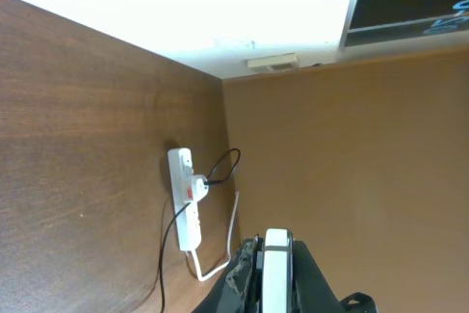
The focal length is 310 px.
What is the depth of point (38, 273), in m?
0.323
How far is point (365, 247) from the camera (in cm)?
96.5
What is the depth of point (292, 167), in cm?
98.8
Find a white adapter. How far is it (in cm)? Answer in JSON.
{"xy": [189, 188], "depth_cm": 59.8}
